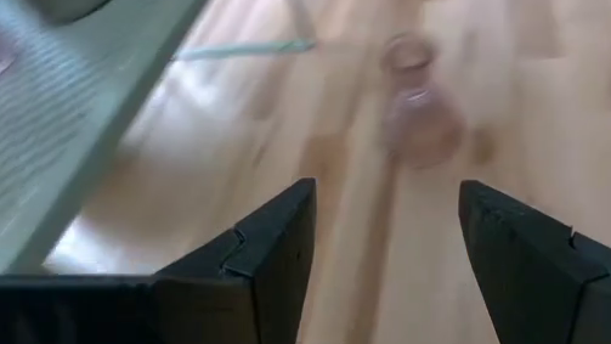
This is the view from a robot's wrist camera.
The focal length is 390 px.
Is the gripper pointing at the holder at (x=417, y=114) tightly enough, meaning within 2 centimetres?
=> No
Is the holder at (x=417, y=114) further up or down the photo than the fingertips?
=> Up
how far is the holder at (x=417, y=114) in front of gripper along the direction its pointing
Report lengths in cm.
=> Around 20 centimetres
